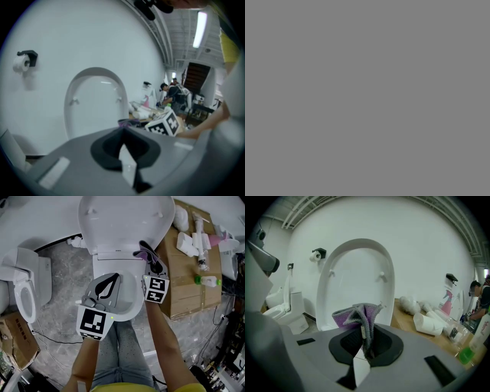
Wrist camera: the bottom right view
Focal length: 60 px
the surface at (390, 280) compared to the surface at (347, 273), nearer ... the surface at (390, 280)
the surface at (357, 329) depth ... 3.2 inches
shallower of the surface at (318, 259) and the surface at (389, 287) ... the surface at (389, 287)
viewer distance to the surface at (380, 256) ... 8.6 inches
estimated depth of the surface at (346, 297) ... 10.3 inches
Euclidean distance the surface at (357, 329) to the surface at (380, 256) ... 10.5 inches
